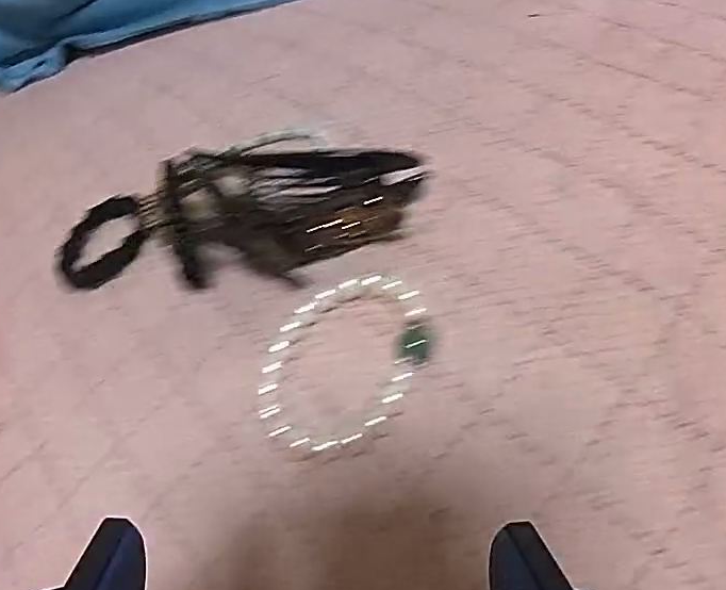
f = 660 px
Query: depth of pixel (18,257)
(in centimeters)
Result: Looks like 34.6 centimeters.
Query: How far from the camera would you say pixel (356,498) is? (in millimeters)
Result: Maybe 192 millimeters.
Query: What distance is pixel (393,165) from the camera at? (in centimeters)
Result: Somewhere near 24.4 centimeters.
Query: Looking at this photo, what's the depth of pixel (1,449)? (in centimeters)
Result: Maybe 25.4 centimeters.
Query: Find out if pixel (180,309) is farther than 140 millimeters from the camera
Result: Yes.
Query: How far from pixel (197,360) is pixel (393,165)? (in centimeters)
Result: That's roughly 10.7 centimeters.
